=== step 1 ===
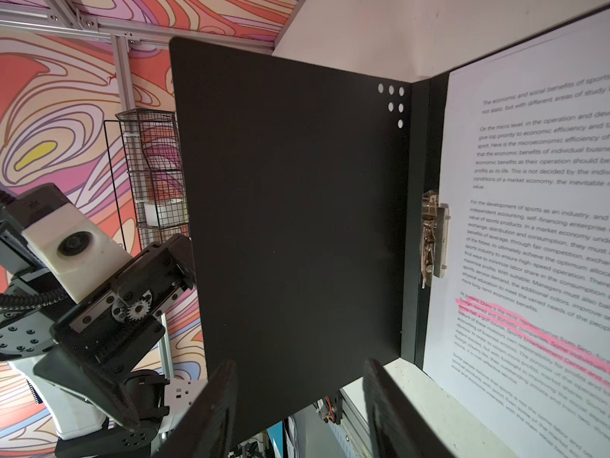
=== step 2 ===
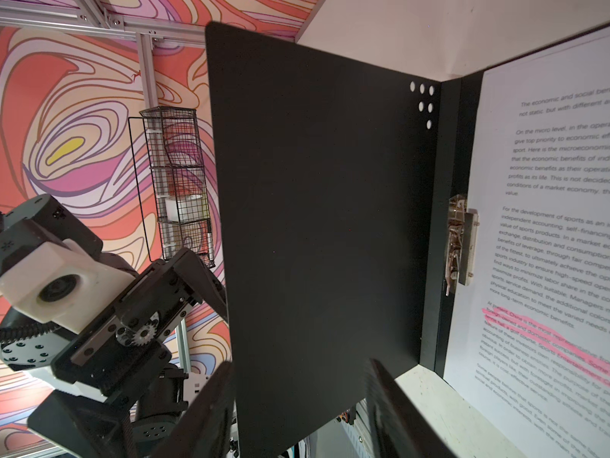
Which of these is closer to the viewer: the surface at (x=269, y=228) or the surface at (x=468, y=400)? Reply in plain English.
Pretty sure it's the surface at (x=269, y=228).

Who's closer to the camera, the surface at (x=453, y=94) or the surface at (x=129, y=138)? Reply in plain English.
The surface at (x=453, y=94), it seems.

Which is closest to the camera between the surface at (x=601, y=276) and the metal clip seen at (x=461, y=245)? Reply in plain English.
The closer one is the surface at (x=601, y=276).

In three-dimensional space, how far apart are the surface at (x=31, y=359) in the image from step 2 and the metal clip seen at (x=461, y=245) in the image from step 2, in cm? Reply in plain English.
That's roughly 44.8 cm.

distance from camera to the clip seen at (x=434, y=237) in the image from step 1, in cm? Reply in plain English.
27.8 cm.

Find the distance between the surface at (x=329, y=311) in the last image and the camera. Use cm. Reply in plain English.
Maybe 21.7 cm.

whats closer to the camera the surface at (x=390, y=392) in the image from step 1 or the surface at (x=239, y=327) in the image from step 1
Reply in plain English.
Pretty sure it's the surface at (x=390, y=392) in the image from step 1.

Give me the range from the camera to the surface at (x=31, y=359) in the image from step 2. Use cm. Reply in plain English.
Close to 25.1 cm.

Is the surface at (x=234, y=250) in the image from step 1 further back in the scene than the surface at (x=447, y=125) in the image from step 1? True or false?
false

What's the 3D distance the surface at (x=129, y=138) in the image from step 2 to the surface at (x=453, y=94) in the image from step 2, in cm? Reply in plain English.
Approximately 70.6 cm.

